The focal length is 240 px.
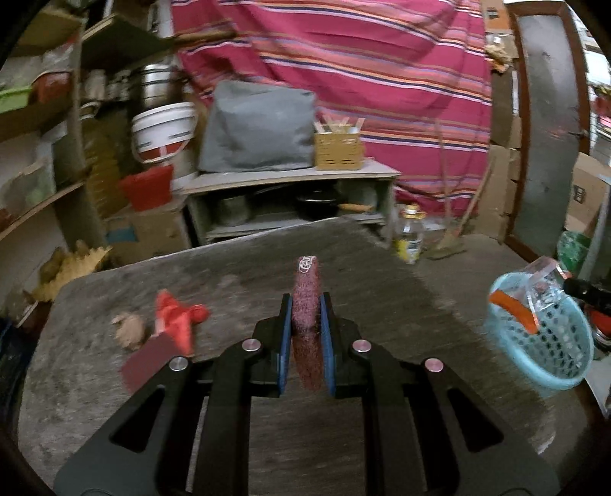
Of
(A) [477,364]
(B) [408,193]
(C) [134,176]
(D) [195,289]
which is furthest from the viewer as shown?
(B) [408,193]

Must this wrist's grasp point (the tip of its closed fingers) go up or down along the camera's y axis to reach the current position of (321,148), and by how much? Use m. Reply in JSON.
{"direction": "up", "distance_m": 0.362}

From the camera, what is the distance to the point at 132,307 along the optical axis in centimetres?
30.4

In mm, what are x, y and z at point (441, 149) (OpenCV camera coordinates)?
(811, -561, 1159)

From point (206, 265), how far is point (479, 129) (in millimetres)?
1703

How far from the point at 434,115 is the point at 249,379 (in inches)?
58.49

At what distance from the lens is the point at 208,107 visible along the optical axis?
954mm

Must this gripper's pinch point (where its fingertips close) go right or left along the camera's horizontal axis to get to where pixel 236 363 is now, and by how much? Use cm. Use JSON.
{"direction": "left", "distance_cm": 2.1}

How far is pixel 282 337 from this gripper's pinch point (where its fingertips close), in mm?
51

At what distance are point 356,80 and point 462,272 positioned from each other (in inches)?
46.23

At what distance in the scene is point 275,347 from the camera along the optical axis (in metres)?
0.07

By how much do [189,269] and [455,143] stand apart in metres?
1.52

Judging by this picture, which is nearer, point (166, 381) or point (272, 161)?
point (166, 381)

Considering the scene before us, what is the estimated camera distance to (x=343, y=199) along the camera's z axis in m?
0.96

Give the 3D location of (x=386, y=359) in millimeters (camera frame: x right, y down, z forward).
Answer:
(25, 37, 65)

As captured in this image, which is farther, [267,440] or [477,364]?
[477,364]

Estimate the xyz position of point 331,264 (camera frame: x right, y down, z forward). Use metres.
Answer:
(0.042, 0.036, 0.390)

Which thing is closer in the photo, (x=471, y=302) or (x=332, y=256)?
(x=332, y=256)

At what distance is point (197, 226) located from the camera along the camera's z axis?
807 millimetres

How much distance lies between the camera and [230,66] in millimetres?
822

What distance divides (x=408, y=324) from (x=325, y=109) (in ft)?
3.42

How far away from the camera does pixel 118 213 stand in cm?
69.2

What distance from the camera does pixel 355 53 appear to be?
2.857ft

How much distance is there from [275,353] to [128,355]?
29.9cm

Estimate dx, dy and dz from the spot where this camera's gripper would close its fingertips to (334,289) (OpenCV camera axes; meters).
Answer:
(0.042, 0.032, 0.207)

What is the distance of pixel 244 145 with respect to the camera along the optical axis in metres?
0.81

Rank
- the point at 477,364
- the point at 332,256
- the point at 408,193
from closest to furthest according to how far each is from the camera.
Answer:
the point at 477,364 < the point at 332,256 < the point at 408,193
